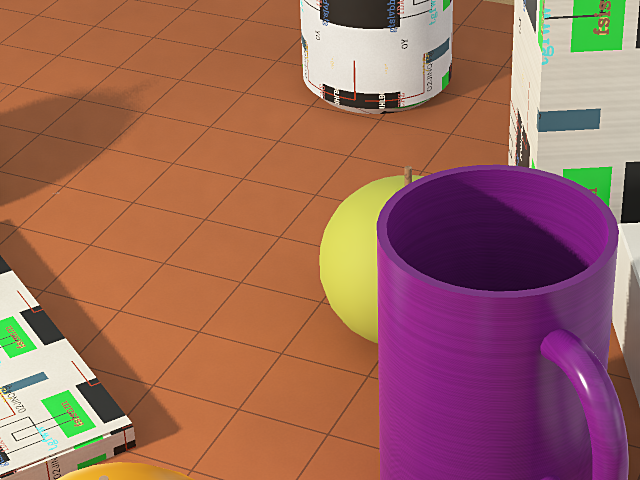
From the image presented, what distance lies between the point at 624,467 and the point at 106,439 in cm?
18.4

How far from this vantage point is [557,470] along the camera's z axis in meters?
0.49

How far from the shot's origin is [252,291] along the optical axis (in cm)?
62.7

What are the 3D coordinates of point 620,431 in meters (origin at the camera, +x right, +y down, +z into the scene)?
(0.082, 0.052, 0.444)

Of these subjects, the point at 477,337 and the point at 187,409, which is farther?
the point at 187,409

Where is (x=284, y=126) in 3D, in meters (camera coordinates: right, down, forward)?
(-0.016, -0.051, 0.733)

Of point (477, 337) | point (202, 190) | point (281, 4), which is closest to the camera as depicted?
point (477, 337)

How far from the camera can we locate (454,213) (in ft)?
1.69

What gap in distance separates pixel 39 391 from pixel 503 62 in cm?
31.5

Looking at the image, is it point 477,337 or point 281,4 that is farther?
point 281,4

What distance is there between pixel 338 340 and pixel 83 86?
0.774 ft

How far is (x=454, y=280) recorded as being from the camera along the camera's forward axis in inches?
20.84

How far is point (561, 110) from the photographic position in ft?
1.88

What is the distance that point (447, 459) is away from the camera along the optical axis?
1.604 feet

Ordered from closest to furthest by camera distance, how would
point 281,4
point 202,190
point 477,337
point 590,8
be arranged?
point 477,337 → point 590,8 → point 202,190 → point 281,4

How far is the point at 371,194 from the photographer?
574 millimetres

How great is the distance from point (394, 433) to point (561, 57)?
0.15 meters

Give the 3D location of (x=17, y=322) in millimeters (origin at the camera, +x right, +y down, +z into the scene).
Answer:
(-112, 30, 598)

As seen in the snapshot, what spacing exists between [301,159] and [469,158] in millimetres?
73

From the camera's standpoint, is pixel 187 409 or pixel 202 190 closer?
pixel 187 409

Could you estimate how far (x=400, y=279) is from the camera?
0.47 meters

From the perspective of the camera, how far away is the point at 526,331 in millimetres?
458

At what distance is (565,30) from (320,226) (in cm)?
15.1
